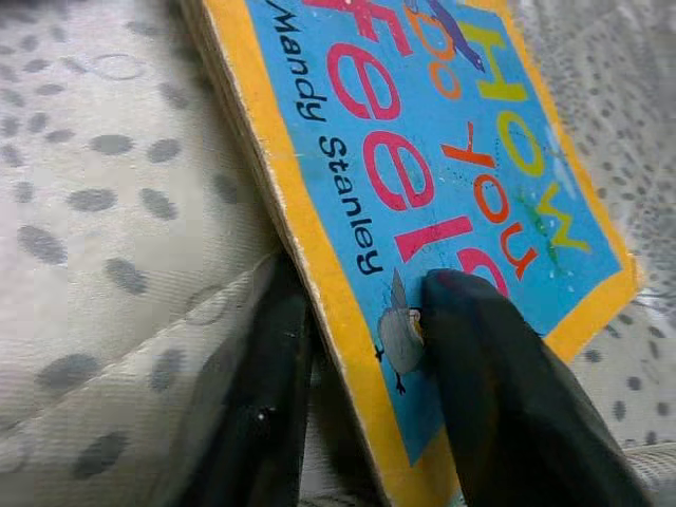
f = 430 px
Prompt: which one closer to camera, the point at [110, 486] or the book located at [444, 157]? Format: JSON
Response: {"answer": "point at [110, 486]"}

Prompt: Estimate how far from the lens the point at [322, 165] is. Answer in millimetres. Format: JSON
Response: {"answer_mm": 95}

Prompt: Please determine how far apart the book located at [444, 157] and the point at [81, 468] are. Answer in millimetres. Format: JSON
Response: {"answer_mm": 109}

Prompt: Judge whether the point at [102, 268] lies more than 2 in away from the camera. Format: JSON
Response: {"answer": true}

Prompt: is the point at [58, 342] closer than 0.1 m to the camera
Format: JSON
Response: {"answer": true}

